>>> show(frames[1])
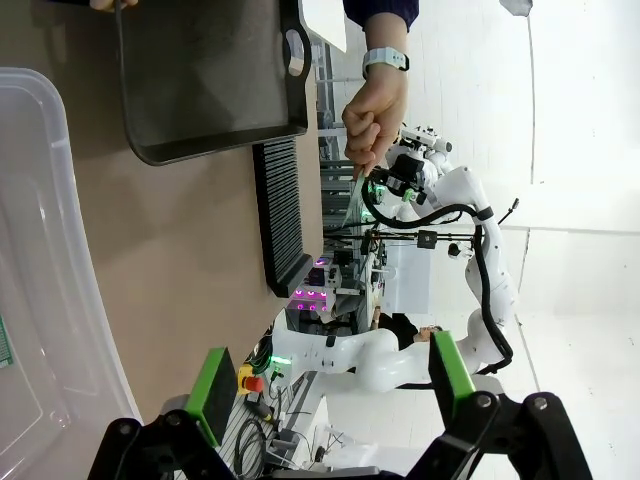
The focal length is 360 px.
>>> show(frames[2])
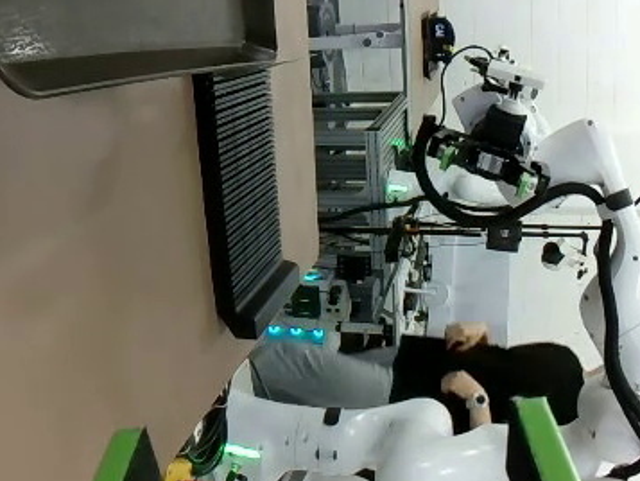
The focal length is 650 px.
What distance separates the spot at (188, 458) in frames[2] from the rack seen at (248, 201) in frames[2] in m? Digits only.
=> 0.43
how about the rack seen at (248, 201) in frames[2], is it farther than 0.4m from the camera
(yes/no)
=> yes
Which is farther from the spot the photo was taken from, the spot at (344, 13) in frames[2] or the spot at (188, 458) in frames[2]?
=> spot at (344, 13) in frames[2]
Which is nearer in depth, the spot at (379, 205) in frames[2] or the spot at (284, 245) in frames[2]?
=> spot at (284, 245) in frames[2]
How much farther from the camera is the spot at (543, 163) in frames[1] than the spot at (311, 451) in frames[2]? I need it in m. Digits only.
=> 2.87
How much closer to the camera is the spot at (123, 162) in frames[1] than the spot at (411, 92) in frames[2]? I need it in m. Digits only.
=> 2.10
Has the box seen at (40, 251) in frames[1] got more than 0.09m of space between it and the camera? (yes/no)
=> yes
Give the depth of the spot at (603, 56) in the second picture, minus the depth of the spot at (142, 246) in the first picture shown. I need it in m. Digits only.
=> 3.65
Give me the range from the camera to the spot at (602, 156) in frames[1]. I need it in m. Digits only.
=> 3.60
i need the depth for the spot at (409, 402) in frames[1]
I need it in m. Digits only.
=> 3.63
